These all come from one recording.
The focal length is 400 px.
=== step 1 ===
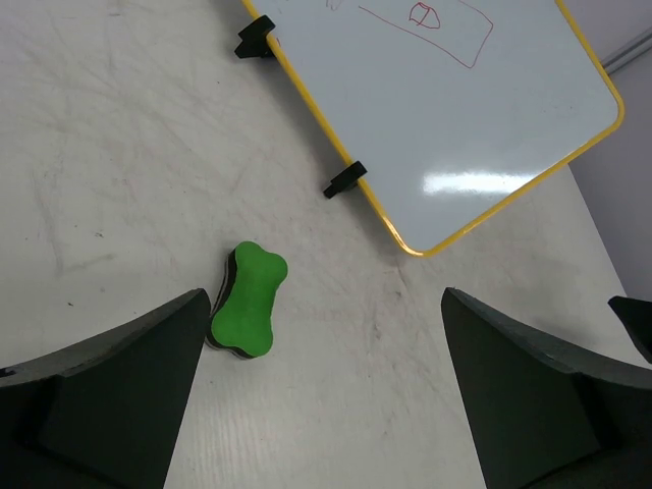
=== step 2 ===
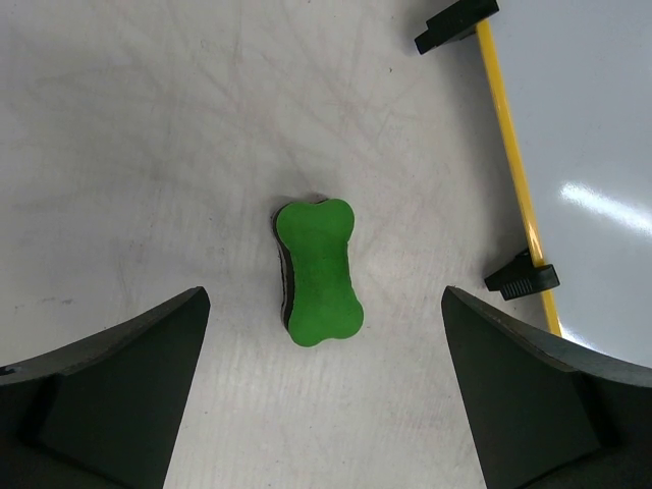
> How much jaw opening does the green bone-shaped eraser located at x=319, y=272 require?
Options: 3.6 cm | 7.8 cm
3.6 cm
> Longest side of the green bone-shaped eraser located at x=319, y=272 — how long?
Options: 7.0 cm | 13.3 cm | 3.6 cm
7.0 cm
